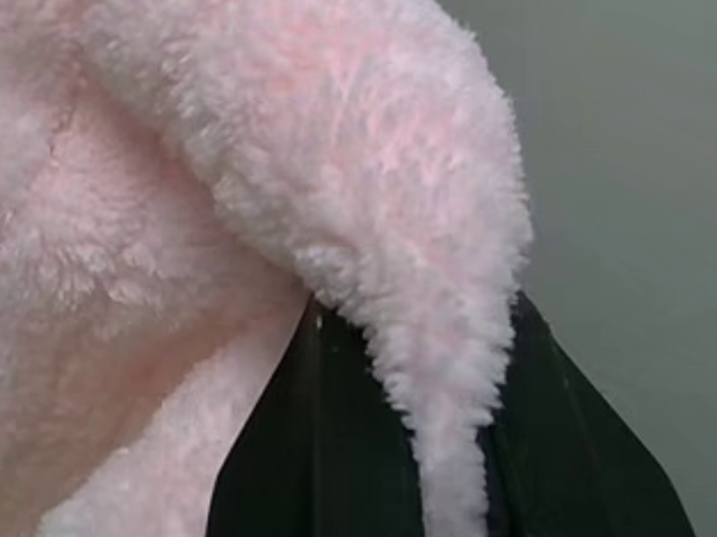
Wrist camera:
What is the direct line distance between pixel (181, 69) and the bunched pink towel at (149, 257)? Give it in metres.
That's roughly 0.021 metres.

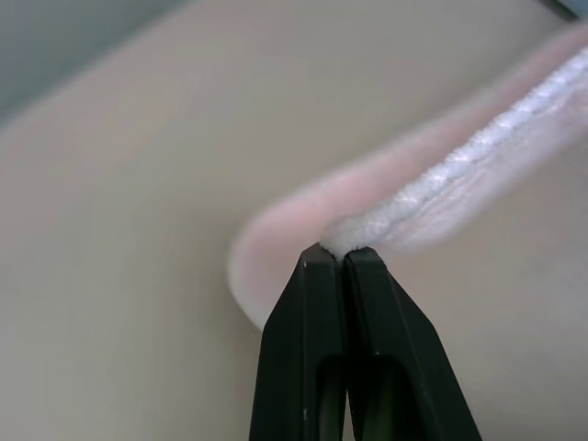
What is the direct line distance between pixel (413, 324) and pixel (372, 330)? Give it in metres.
That's roughly 0.009 metres.

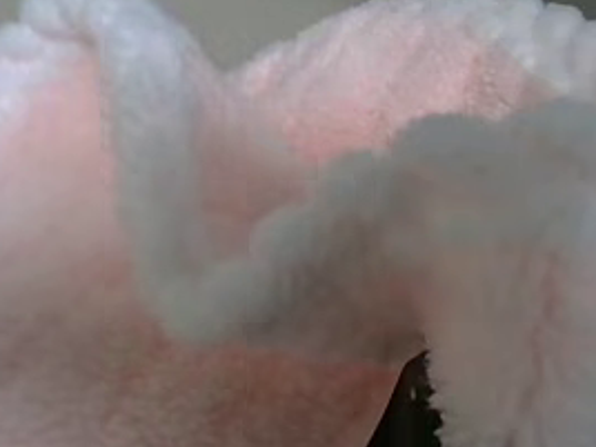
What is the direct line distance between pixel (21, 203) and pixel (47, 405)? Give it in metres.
That's roughly 0.031 metres.

